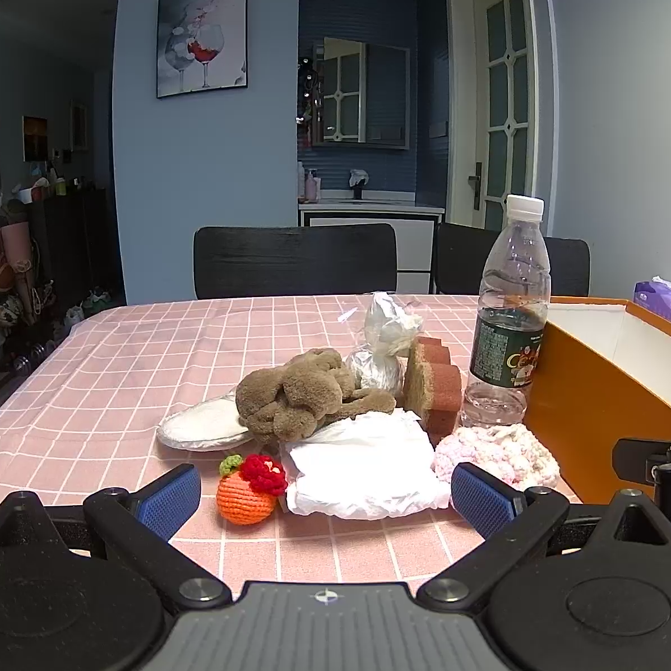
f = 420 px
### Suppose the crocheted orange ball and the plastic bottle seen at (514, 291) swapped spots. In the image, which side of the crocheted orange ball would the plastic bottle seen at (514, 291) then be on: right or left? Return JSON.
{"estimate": "left"}

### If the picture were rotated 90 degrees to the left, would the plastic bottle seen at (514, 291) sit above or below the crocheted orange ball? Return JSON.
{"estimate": "above"}

